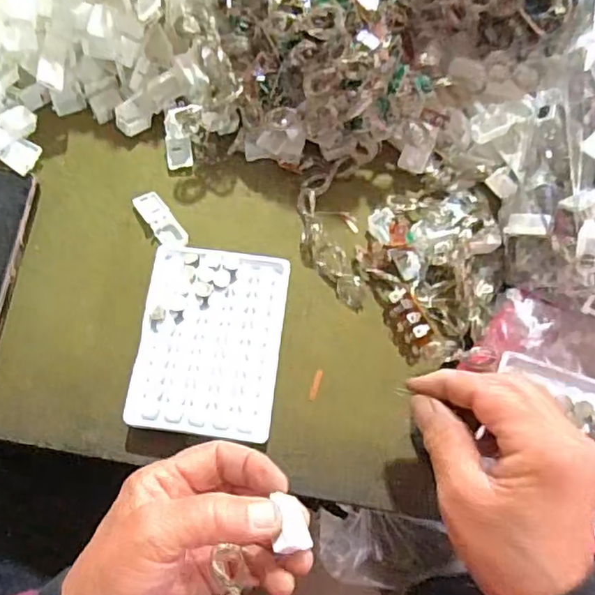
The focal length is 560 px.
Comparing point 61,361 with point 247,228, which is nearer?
point 61,361

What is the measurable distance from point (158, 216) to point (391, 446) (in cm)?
23.8

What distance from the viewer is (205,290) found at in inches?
15.23

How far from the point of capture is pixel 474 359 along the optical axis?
0.391 m

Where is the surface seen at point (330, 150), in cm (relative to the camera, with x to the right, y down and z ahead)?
(2.3, -11.1, 45.8)

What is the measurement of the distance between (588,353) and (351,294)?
160mm

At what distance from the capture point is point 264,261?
1.318 ft

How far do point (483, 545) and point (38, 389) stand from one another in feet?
0.956

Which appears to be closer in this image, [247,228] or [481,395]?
[481,395]

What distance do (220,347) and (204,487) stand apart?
4.32 inches

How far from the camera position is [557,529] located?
263mm

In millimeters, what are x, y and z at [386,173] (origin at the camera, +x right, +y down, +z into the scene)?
(65, -93, 460)

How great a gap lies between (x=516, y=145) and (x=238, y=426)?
0.919 ft

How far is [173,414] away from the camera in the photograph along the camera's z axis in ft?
1.158

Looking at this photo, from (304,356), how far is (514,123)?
22.0cm

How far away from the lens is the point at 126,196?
0.437m

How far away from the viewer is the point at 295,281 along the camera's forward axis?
0.412 metres

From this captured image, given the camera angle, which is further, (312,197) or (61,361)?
(312,197)

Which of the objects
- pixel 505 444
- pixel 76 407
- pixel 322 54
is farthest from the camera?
pixel 322 54

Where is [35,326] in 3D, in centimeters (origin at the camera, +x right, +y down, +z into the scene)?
(-19.0, 2.0, 38.5)

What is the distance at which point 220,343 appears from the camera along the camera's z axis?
37.7cm

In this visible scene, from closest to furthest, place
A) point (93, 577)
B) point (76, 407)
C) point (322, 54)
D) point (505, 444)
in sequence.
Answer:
1. point (93, 577)
2. point (505, 444)
3. point (76, 407)
4. point (322, 54)

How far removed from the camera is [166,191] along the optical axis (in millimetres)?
439
